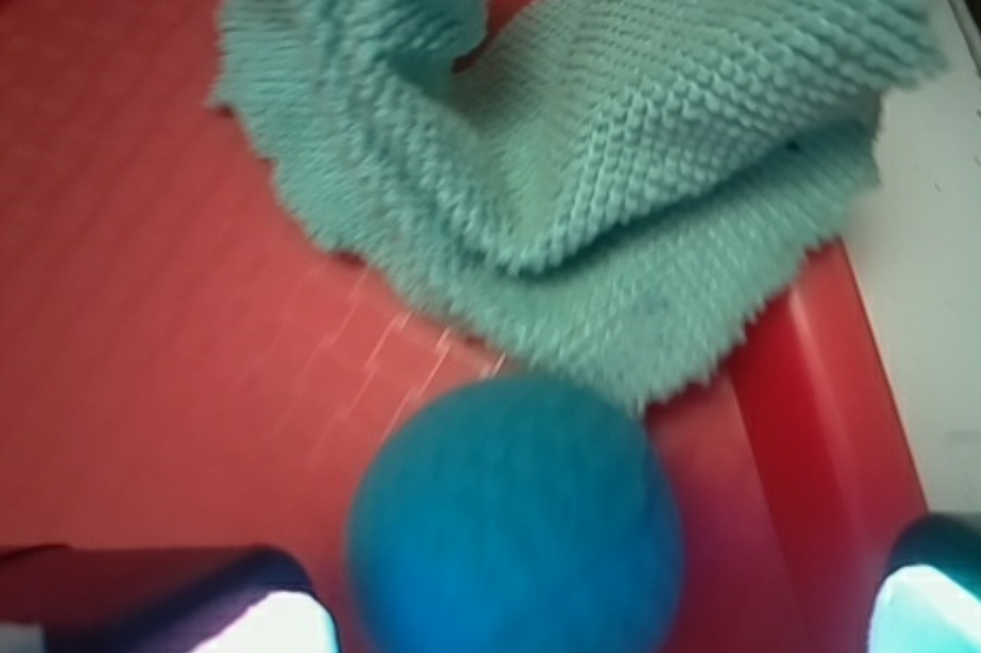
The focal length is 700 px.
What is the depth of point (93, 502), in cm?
10.8
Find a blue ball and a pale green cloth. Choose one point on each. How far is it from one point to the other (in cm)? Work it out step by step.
Blue ball: pixel (514, 552), depth ≈ 7.0 cm
Pale green cloth: pixel (565, 100), depth ≈ 9.3 cm
Difference in the image plane ≈ 5.4 cm
Depth difference = 9.3 − 7.0 = 2.3 cm
Straight-line distance = √(difference in the image plane² + depth difference²) = √(5.4² + 2.3²) = 5.9 cm
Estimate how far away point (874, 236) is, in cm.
11.4
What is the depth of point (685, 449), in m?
0.10
